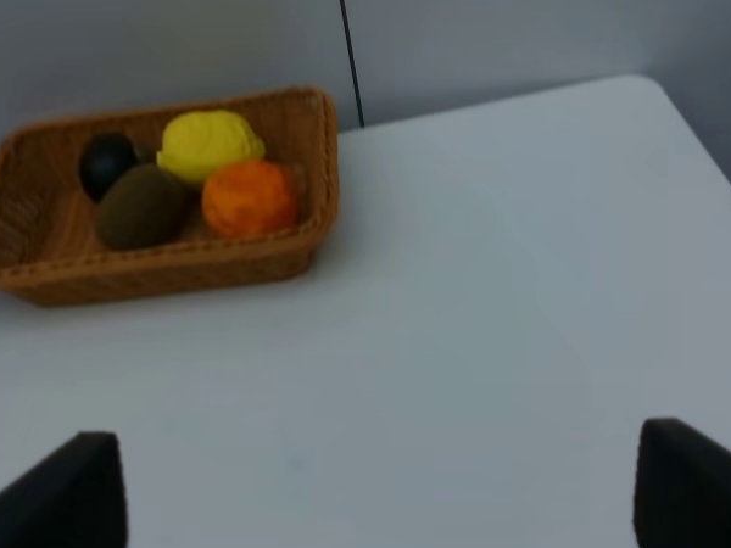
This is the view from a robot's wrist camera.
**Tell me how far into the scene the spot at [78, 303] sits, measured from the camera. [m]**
Maybe 0.585 m.

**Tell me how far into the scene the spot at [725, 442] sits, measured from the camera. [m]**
Maybe 0.447 m.

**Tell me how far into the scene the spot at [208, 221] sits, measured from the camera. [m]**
Maybe 0.562 m.

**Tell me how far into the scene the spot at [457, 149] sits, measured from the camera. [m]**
Maybe 0.651 m.

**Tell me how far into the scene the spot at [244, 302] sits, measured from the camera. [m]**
Maybe 0.567 m.

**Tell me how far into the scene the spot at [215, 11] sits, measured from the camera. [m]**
Maybe 0.617 m.

